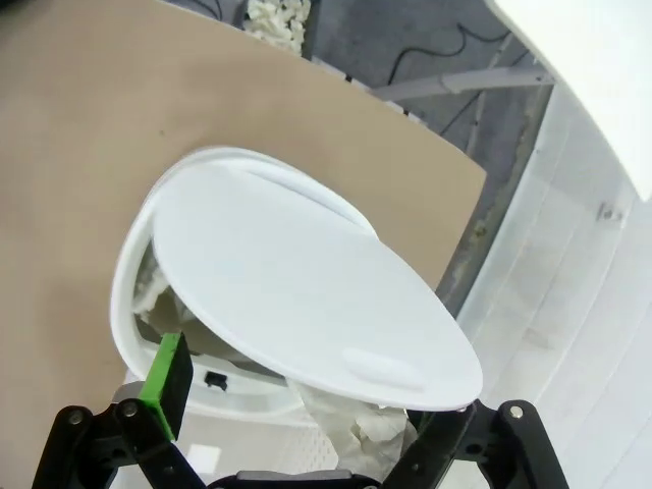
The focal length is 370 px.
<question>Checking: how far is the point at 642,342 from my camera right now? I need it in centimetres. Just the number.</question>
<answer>82</answer>
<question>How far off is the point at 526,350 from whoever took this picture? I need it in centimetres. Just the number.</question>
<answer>120</answer>
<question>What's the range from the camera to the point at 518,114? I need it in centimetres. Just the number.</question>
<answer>142</answer>
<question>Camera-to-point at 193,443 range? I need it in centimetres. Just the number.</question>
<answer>35</answer>
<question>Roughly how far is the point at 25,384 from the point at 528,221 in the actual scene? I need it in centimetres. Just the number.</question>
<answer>160</answer>
